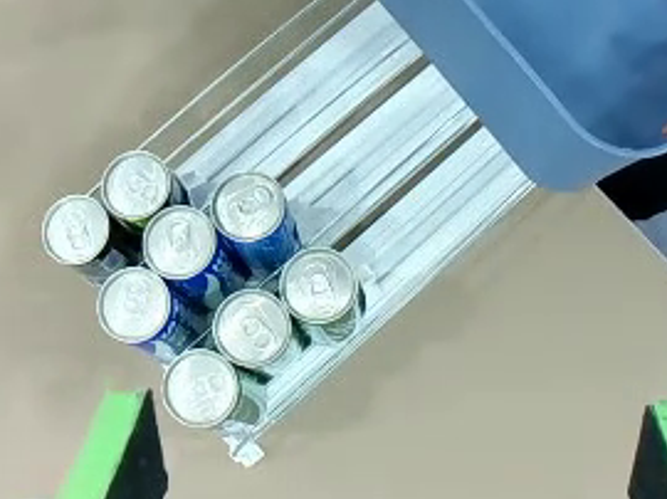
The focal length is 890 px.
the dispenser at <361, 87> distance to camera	30.1 inches
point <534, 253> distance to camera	28.7 inches
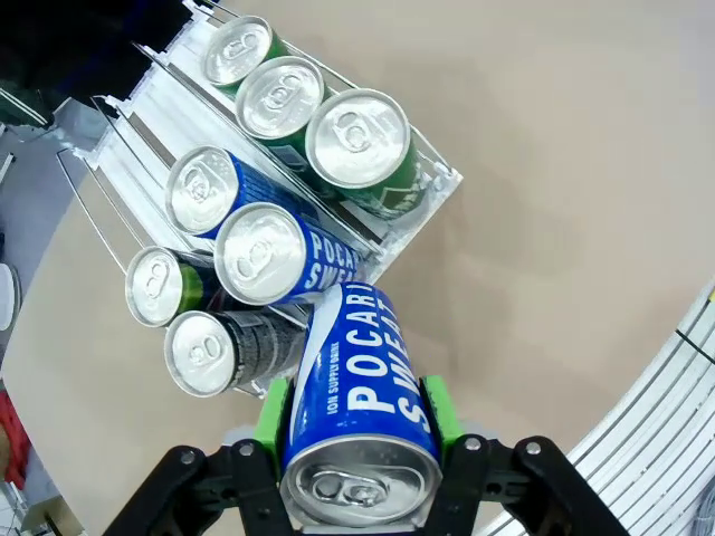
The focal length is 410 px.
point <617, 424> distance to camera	15.1 inches
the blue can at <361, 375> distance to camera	5.1 inches
